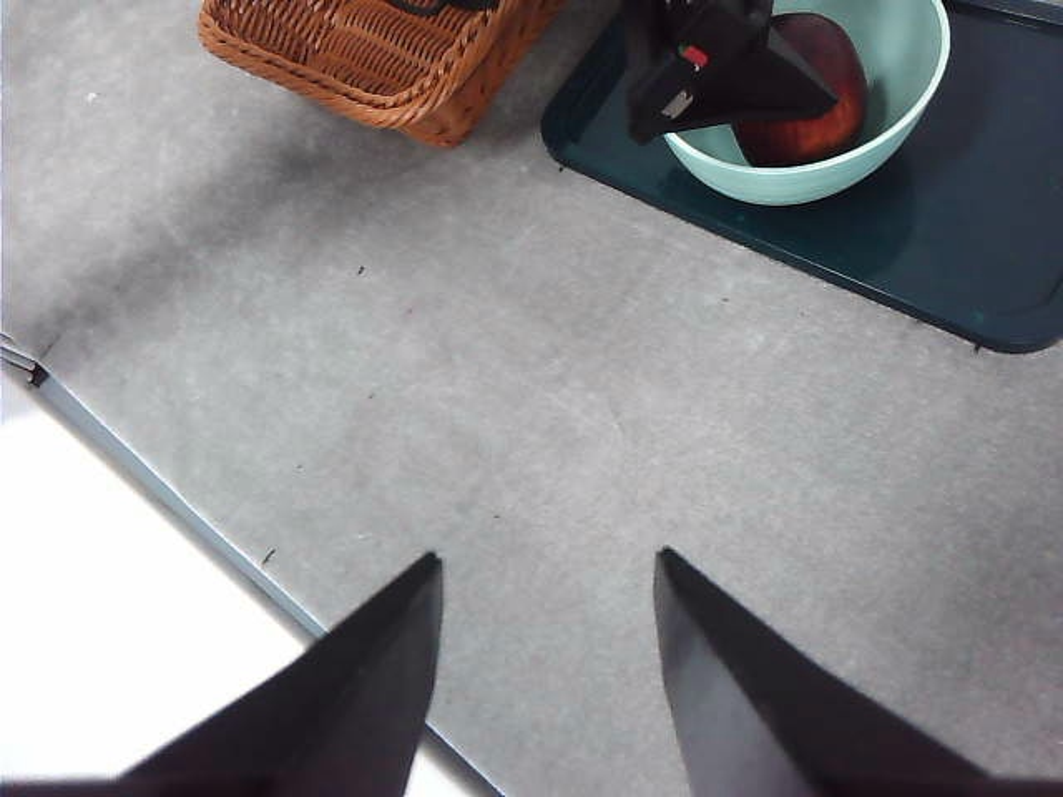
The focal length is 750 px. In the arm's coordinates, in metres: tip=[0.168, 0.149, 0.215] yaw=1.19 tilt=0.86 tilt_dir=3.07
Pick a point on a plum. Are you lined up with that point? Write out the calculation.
Plum: at (844, 120)
Spot straight below the gripper: (711, 677)
Gap right in the picture ≈ 0.078 m
Gap up in the picture ≈ 0.208 m
Picture right, in the arm's axes = (cos(yaw), sin(yaw)) = (cos(1.19), sin(1.19)) = (0.372, 0.928)
Picture up, in the arm's axes = (-sin(yaw), cos(yaw)) = (-0.928, 0.372)
Move = gap right × picture right + gap up × picture up = 0.078 × (0.372, 0.928) + 0.208 × (-0.928, 0.372) = (-0.164, 0.150) m
New position = tip + move = (0.168, 0.149) + (-0.164, 0.150) = (0.004, 0.299) m
Distance to move = √((-0.164)² + 0.150²) = 0.222 m
Lined up (within 0.02 m)? 0.222 ≥ 0.02, so no
